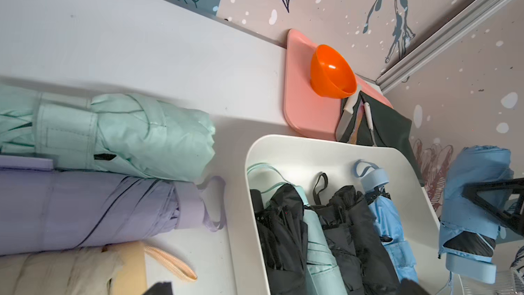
### If the items were listed from top to bottom as they appear in the image, would the mint-green folded umbrella @ (100, 130) come before the lilac umbrella @ (64, 210)?
yes

### Which word, right or left, makes 'the mint-green folded umbrella @ (100, 130) is not to the ___ of the gripper' true from the camera's view?
right

### If the photo were flipped upside down, which of the mint-green folded umbrella @ (100, 130) or the lilac umbrella @ (64, 210) would end up nearer the top edge?
the lilac umbrella

